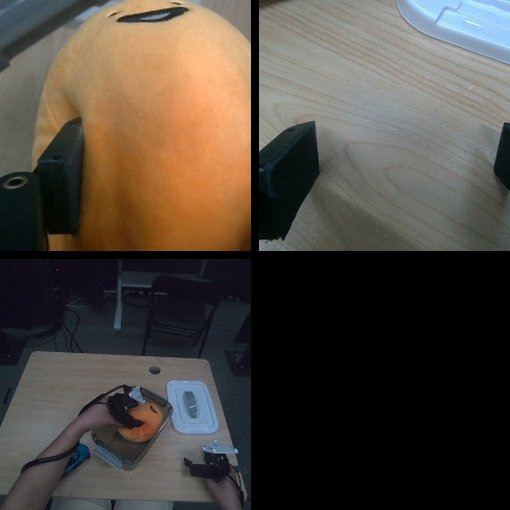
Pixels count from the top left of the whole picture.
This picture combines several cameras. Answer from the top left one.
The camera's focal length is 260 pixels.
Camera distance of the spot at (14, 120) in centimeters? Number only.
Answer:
23.8
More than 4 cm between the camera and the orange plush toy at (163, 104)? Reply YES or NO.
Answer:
YES
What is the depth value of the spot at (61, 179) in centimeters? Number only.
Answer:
7.3
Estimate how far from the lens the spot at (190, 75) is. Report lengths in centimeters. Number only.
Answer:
8.1
